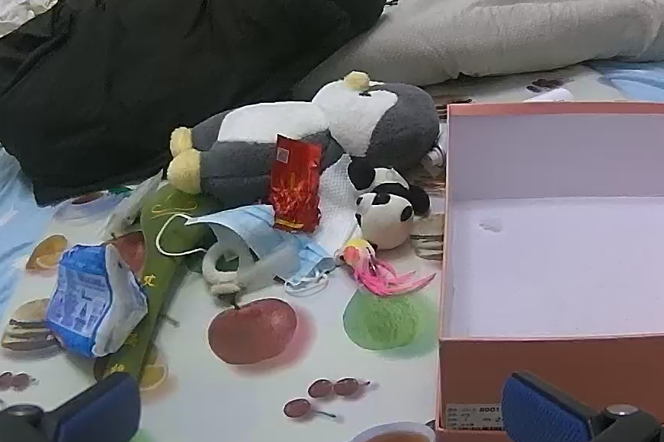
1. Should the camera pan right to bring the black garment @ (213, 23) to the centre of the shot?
no
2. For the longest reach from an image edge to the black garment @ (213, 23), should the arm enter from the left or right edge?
right
